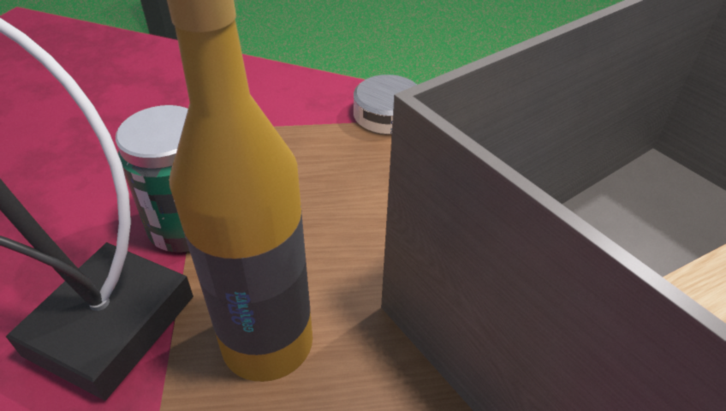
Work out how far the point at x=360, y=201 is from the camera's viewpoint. 58.8 centimeters.
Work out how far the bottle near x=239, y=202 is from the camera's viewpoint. 30.9 centimeters.
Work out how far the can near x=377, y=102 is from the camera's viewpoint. 65.7 centimeters.
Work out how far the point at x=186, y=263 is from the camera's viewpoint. 52.6 centimeters.
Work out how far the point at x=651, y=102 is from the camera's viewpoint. 56.9 centimeters.
